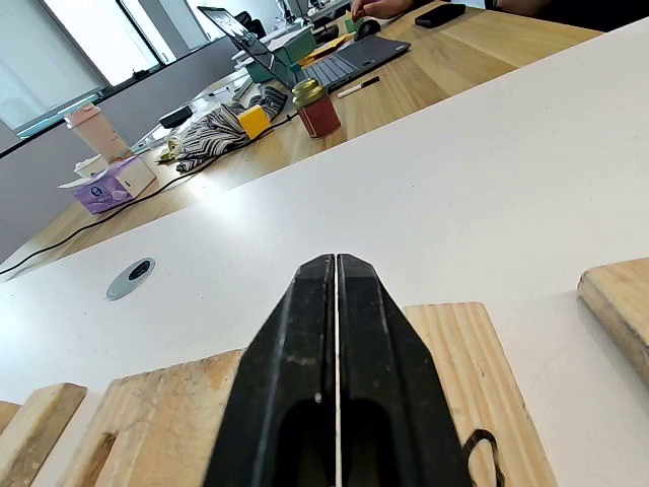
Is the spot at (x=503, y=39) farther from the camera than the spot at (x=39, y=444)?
yes
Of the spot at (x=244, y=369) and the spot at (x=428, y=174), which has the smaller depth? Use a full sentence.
Of the two, the spot at (x=244, y=369) and the spot at (x=428, y=174), the one nearest the camera is the spot at (x=244, y=369).
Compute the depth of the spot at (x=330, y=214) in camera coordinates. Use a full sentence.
The camera sees the spot at (x=330, y=214) at a depth of 0.274 meters.
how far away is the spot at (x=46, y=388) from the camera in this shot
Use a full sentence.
Measured from the camera, the spot at (x=46, y=388) is 0.228 meters away.
